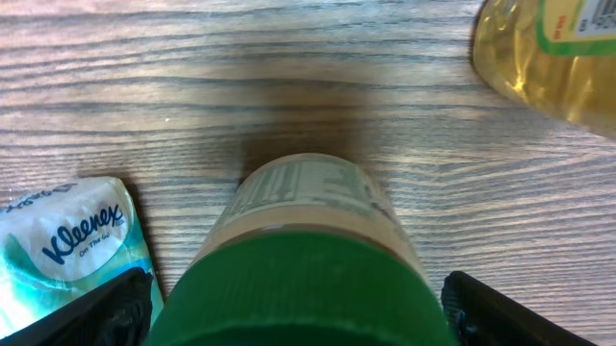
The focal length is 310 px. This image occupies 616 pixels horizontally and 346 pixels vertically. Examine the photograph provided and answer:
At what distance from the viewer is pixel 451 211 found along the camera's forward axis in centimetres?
12.8

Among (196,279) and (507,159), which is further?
(507,159)

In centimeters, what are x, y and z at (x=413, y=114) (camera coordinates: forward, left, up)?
(11.5, -4.0, 2.1)

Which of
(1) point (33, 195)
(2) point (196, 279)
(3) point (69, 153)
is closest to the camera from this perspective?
(2) point (196, 279)

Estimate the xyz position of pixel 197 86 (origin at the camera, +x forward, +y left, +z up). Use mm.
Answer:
(115, 40, 32)

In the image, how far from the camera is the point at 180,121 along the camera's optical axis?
0.392 feet

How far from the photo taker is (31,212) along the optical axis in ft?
0.31

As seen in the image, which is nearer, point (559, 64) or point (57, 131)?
point (559, 64)

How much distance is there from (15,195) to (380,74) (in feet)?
0.52

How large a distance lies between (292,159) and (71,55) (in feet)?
0.29

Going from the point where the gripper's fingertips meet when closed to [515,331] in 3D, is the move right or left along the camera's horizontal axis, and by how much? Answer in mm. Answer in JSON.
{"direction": "right", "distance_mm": 45}

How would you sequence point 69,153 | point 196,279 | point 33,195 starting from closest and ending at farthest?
1. point 196,279
2. point 33,195
3. point 69,153

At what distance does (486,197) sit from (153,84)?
0.449 ft

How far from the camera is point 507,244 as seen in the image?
132 mm

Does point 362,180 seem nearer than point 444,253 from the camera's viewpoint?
Yes

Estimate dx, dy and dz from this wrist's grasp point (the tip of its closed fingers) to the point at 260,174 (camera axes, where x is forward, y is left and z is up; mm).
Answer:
(15, 16, 34)

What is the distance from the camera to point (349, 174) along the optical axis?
10.4 centimetres

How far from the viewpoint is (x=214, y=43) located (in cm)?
11.0

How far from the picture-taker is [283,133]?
0.393 feet

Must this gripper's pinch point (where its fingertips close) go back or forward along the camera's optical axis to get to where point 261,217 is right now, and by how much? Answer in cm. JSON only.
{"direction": "back", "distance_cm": 2.4}

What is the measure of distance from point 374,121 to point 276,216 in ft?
0.21

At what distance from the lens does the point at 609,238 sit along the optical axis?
0.424ft

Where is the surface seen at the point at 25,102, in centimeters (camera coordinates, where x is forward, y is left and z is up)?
(11.9, 10.8, 2.7)

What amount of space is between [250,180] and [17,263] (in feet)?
0.22

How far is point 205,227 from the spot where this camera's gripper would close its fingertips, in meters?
0.06

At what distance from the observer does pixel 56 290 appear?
92 millimetres

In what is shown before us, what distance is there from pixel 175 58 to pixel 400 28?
0.263 feet
